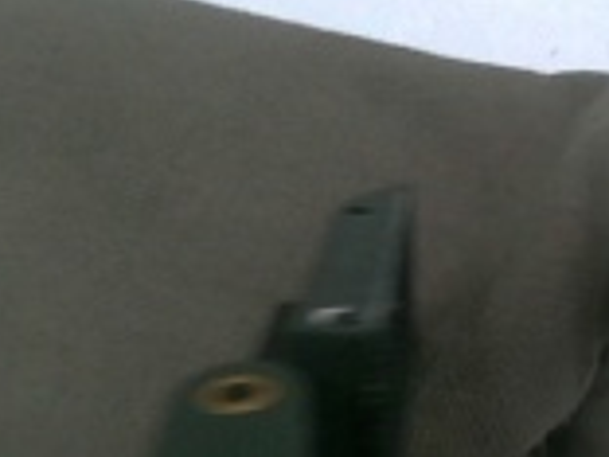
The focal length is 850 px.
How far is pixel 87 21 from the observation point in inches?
7.35

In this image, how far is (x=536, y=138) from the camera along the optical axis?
0.130 metres

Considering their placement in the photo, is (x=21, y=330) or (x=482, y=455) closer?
(x=482, y=455)

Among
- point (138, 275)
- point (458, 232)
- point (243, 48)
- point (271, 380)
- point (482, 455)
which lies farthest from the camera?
point (243, 48)

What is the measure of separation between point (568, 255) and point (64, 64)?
0.391ft

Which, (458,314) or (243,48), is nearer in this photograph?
(458,314)

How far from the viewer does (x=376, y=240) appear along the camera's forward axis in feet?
0.300

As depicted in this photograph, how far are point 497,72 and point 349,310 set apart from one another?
8.1 cm

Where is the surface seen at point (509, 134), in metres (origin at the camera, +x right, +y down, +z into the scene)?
(0.033, -0.015, 0.133)

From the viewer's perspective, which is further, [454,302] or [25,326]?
[25,326]

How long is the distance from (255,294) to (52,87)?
7.3 centimetres

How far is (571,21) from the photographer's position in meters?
0.160

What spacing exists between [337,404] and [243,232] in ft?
0.244

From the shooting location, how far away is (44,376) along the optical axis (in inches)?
5.57

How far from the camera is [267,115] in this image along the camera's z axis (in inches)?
6.38

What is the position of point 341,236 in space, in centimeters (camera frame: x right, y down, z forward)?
(0.4, 0.1, 9.3)

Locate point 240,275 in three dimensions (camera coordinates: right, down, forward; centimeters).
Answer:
(-1.0, 0.8, 14.1)

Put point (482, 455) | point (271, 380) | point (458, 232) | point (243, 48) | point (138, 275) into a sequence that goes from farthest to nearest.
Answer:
point (243, 48)
point (138, 275)
point (458, 232)
point (482, 455)
point (271, 380)

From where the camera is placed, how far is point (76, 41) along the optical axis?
18.5cm

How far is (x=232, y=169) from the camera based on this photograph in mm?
158

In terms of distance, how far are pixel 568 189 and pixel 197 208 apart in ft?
0.230

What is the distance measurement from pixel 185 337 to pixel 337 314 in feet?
0.210

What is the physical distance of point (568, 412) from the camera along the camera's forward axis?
3.91 inches
